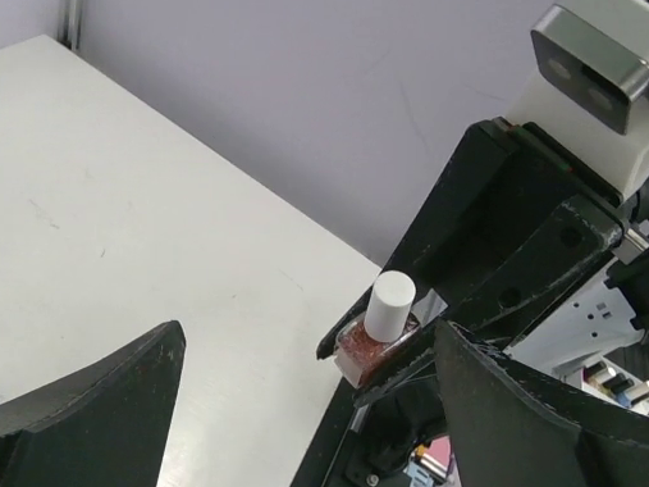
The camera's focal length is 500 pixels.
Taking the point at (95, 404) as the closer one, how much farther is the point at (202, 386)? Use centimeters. 48.6 centimetres
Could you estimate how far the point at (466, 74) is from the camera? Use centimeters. 67.3 centimetres
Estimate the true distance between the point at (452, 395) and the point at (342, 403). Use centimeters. 54.2 centimetres
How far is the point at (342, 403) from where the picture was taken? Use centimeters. 64.4 centimetres
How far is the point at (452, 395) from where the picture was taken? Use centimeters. 13.0 centimetres
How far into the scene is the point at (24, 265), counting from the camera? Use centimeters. 56.5 centimetres
